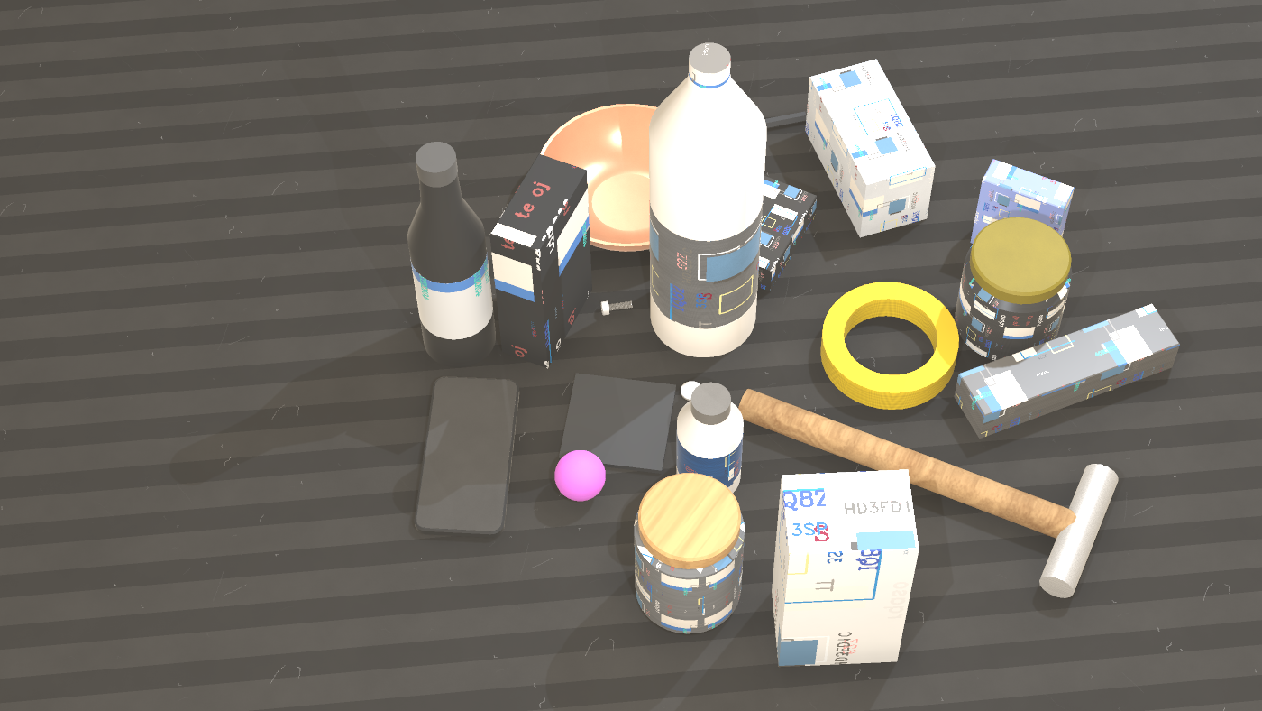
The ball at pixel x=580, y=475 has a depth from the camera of 166 cm.
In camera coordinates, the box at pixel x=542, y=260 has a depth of 165 cm.
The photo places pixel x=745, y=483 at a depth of 170 cm.
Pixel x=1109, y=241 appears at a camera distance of 184 cm.
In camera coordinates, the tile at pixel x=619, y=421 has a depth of 173 cm.
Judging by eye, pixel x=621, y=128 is 188 cm from the camera.
